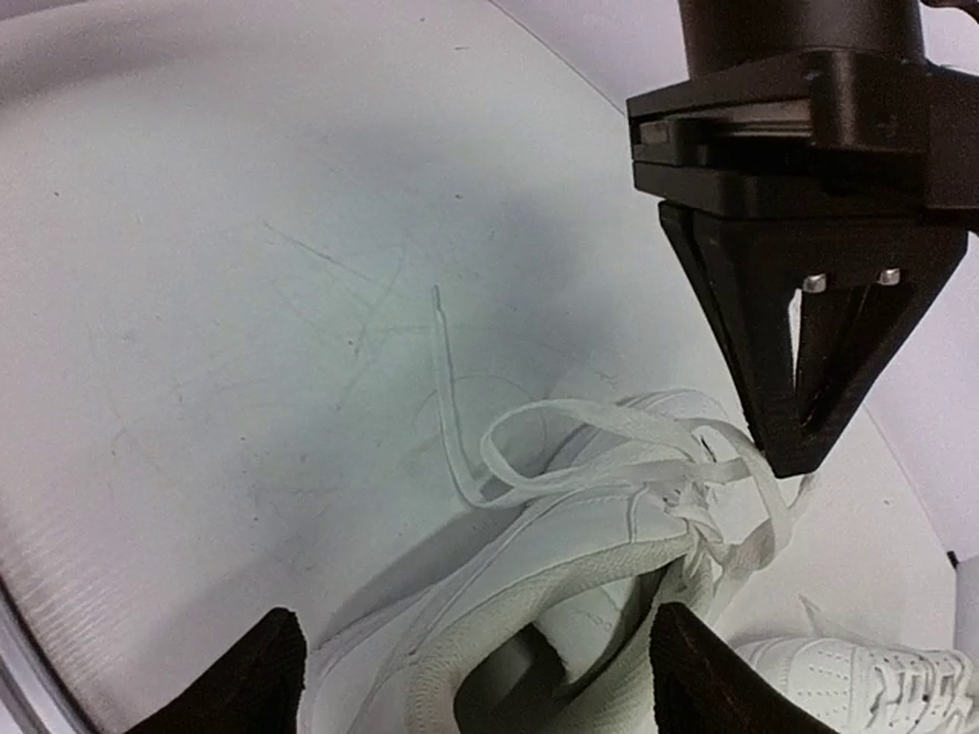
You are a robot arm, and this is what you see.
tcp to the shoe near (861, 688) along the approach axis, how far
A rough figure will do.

4 cm.

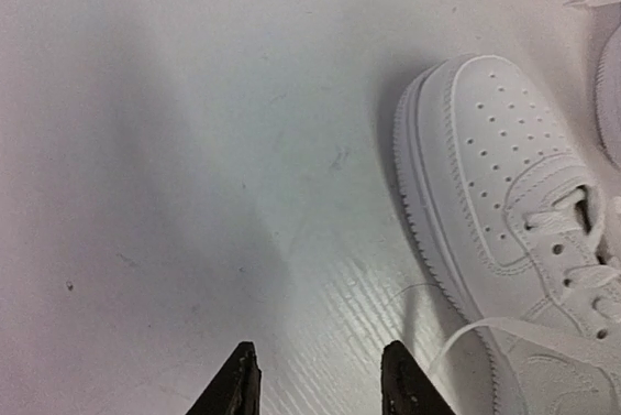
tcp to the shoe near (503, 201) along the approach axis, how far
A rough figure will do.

5 cm.

